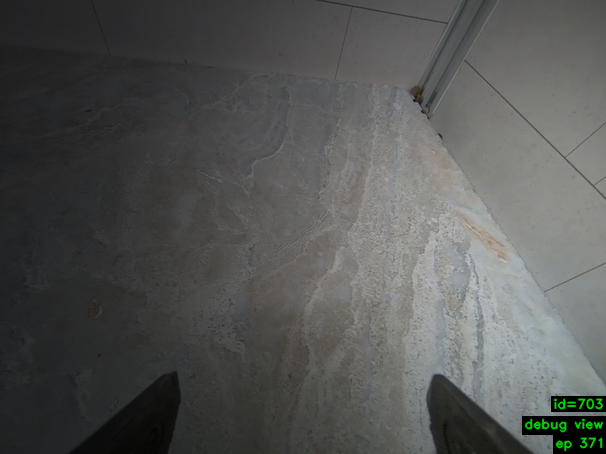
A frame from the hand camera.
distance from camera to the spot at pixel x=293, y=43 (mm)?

372

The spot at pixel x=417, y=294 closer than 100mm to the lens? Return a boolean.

False

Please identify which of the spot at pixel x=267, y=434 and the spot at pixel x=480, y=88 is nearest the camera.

spot at pixel x=267, y=434

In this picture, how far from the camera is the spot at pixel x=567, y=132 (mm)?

271

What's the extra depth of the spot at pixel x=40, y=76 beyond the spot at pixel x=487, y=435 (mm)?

211

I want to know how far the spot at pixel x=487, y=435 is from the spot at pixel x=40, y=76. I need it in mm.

435

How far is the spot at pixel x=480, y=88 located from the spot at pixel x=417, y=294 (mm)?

317

